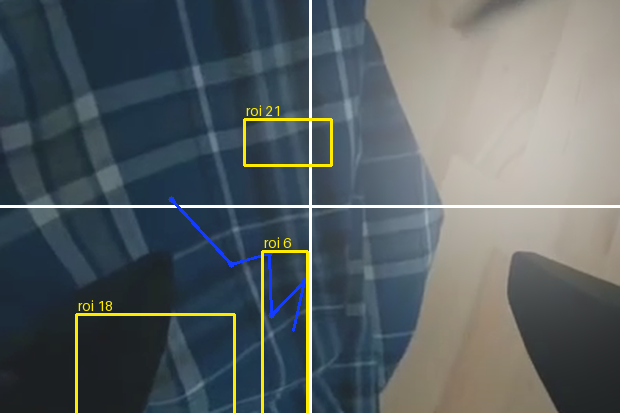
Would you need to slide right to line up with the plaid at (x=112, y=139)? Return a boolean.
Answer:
false
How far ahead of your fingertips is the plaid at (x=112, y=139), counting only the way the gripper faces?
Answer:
approximately 0.071 meters
